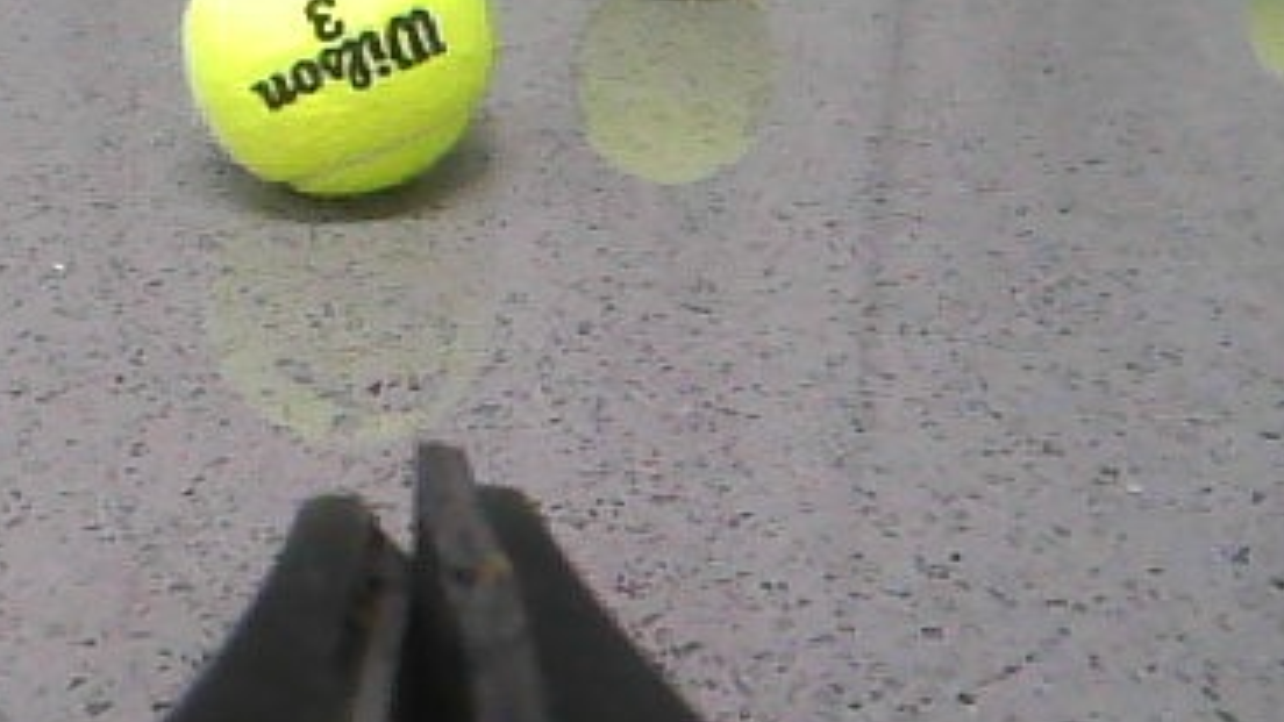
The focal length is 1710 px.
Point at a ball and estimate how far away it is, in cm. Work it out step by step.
Position in the image: (336, 15)
Opposite edges: (183, 41), (493, 41)
Apparent span = 493 - 183 = 310 px
Actual span ≈ 7.0 cm
Distance from the camera = focal length * actual span / apparent span = 1710 * 7.0 / 310 = 38.6 cm
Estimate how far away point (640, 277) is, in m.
0.356
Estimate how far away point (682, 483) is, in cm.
28.5
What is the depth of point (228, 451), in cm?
30.1
